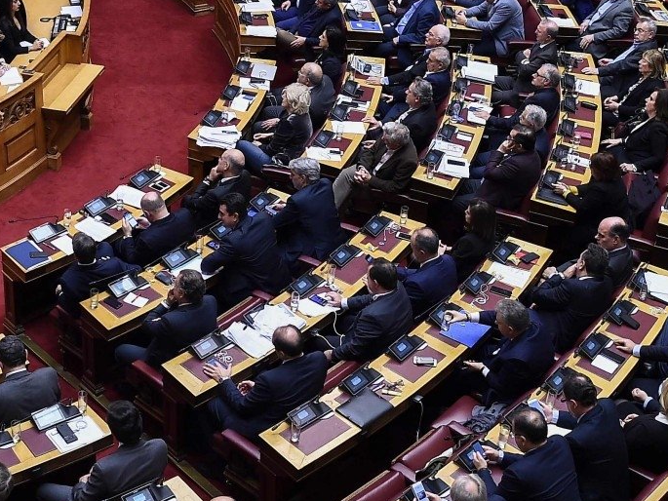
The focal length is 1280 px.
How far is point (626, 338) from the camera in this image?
8662mm

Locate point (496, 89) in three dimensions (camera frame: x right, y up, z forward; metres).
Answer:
(1.56, 1.55, 12.27)

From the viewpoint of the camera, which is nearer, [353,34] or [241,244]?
[241,244]

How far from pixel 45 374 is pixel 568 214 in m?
4.32

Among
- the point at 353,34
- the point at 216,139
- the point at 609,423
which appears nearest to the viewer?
the point at 609,423

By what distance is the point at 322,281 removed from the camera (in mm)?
9312

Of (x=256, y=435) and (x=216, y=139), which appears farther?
(x=216, y=139)

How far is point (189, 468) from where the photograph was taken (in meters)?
8.67

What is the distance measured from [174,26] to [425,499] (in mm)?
9111

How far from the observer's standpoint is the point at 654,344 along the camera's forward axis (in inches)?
337

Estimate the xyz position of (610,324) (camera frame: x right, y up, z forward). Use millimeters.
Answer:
(1880, -497, 8781)

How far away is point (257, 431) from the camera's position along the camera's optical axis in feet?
26.6

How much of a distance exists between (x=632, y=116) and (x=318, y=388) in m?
5.09

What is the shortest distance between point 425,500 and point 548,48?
650cm

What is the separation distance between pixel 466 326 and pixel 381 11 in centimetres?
631

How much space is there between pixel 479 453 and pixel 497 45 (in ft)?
21.7

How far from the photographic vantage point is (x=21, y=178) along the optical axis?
38.3 feet

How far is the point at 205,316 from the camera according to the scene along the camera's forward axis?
870 centimetres

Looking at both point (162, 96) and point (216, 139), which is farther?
point (162, 96)

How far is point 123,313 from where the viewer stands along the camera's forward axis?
9049 mm

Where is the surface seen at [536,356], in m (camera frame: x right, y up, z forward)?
(1.29, -0.67, 8.21)

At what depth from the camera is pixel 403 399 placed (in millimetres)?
8158

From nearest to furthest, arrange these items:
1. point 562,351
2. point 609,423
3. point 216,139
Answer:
point 609,423 < point 562,351 < point 216,139
